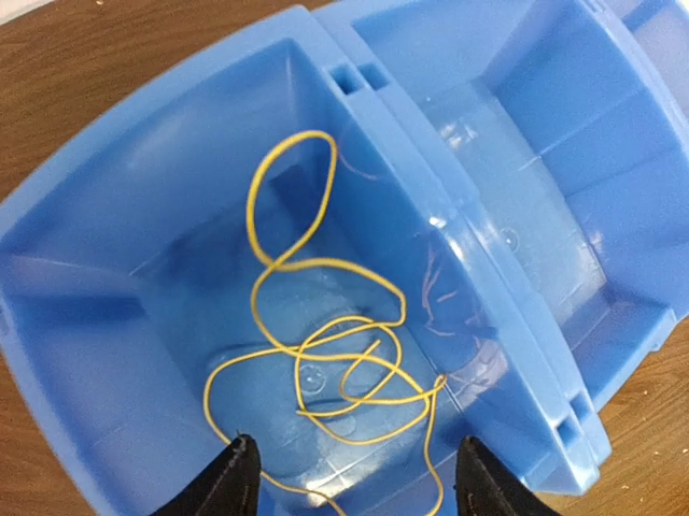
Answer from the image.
Q1. Quick one: how much further out is pixel (627,34) than pixel (582,404)? A rough figure will do.
A1. approximately 2 cm

Q2. Quick one: how much further out is pixel (529,289) than pixel (525,495)? A rough figure will do.
A2. approximately 5 cm

Q3. Quick one: how much further out is pixel (179,282) than pixel (417,277)? A rough figure will do.
A3. approximately 5 cm

